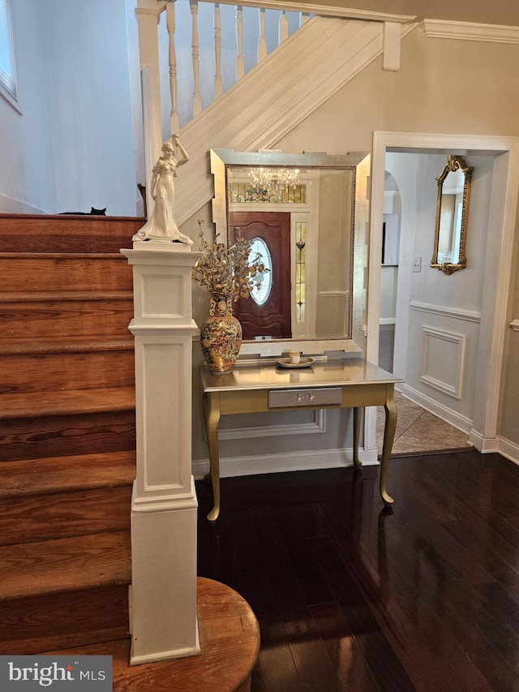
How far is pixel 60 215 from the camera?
2332mm

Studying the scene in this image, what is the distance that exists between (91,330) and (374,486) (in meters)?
1.84

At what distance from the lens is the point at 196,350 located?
2.68 metres

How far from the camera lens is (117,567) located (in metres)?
1.31

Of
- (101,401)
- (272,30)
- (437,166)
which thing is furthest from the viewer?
(437,166)

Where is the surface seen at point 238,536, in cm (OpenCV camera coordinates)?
(-10, 93, 221)

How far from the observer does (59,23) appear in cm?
393

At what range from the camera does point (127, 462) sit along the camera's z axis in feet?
5.03

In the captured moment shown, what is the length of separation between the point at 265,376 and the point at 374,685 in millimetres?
1374

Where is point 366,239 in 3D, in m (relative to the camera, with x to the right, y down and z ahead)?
(0.64, -0.64, 2.72)

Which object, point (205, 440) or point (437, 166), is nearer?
point (205, 440)

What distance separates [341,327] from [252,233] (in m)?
0.78

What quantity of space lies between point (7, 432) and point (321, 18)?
2.61 m

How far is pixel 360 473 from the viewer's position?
287 centimetres

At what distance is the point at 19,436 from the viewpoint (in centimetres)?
150

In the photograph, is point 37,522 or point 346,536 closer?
point 37,522

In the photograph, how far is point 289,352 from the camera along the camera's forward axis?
2615 millimetres

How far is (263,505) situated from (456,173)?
2.82 m

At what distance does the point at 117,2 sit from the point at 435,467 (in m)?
4.68

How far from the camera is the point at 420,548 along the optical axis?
2133 mm

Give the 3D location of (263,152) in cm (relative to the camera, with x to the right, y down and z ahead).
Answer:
(2, -108, 253)

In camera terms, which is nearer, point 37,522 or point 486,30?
point 37,522

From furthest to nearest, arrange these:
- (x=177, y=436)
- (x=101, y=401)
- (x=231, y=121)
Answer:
(x=231, y=121), (x=101, y=401), (x=177, y=436)
